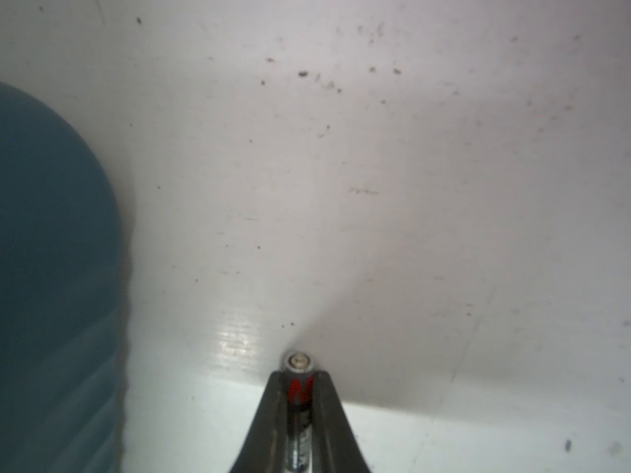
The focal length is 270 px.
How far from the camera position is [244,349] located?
9.4cm

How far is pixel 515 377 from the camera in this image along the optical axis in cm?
9.3

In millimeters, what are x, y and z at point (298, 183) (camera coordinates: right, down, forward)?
(-5, -15, 81)

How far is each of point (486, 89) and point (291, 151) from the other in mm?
54

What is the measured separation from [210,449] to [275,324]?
0.06 metres

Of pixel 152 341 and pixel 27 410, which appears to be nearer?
pixel 27 410

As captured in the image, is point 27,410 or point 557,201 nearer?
point 27,410

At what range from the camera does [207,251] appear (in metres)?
0.09

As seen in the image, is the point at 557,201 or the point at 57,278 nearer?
the point at 57,278

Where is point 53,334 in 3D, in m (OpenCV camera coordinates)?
(-0.060, 0.021, 0.056)

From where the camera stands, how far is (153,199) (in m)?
0.08

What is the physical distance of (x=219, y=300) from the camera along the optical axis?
90mm

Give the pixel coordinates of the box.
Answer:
(15, 245)

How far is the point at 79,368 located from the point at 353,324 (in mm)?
81

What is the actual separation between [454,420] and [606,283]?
6.1cm

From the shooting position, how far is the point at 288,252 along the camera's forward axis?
3.38 inches

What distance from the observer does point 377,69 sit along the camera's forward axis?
0.07 metres

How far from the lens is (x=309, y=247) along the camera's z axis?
3.36 inches
